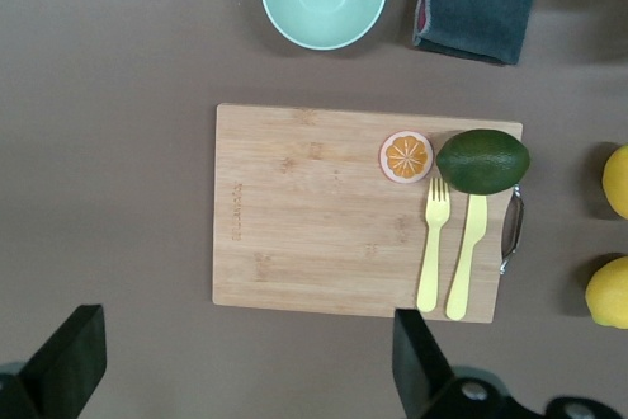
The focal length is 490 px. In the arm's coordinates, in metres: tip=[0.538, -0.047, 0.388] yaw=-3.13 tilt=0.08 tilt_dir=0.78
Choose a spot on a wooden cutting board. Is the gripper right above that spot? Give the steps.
Wooden cutting board: at (308, 205)
Spot straight below the gripper: (292, 137)
Offset right in the image ≈ 0.018 m
Offset up in the image ≈ -0.076 m
Image right, in the arm's axes = (cos(yaw), sin(yaw)) = (cos(-3.13), sin(-3.13)) = (-1.000, -0.012)
Image up, in the arm's axes = (-sin(yaw), cos(yaw)) = (0.012, -1.000)
Move = offset right * image right + offset up * image up = 0.018 * (-1.000, -0.012) + (-0.076) * (0.012, -1.000) = (-0.019, 0.076) m
Goal = tip + move = (0.538, -0.047) + (-0.019, 0.076) = (0.519, 0.029) m
Length of the move = sqrt((-0.019)^2 + 0.076^2) = 0.078 m
Lined up (within 0.02 m)? 0.078 >= 0.02, so no
